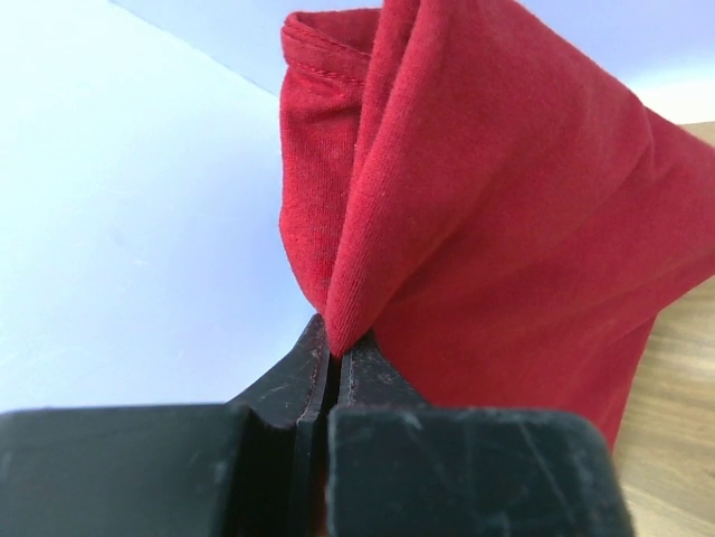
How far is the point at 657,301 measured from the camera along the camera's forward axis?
22.0 centimetres

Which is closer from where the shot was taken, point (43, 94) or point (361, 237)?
point (361, 237)

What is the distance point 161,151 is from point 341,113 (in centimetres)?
35.5

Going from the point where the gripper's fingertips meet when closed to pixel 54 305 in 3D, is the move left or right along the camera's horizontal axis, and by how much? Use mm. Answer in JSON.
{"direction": "left", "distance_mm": 258}

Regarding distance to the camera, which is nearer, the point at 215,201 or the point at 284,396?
the point at 284,396

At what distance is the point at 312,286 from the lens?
124 millimetres

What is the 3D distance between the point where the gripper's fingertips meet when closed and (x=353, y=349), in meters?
0.042

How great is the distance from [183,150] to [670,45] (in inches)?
15.92

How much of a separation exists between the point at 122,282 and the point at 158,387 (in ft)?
0.378

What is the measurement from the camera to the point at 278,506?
5.4 cm

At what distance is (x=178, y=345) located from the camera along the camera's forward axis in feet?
1.486

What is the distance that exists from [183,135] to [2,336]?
0.765 ft

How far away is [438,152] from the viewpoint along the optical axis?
11.3 cm

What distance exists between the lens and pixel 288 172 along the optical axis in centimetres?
12.6

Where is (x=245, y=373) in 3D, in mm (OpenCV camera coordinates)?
(-135, 115, 511)

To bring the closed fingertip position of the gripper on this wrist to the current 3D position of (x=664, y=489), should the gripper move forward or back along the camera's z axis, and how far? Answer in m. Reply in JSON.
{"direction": "forward", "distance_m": 0.130}

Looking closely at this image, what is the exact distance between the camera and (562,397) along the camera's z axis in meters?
0.212

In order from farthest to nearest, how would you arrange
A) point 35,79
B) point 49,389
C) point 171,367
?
point 171,367
point 49,389
point 35,79

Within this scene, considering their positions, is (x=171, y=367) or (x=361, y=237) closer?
(x=361, y=237)

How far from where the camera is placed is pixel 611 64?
12.07 inches

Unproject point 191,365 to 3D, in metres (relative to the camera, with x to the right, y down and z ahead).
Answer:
(-0.181, 0.097, 0.465)

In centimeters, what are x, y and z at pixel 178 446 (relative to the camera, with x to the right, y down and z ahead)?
(-1.4, 1.3, 3.2)

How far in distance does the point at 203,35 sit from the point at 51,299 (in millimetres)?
272

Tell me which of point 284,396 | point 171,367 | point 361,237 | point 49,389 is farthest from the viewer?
point 171,367

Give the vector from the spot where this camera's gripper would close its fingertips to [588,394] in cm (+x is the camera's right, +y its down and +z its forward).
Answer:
(12.6, 4.7, 8.0)

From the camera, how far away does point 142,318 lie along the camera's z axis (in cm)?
42.5

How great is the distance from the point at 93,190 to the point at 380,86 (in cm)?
36.5
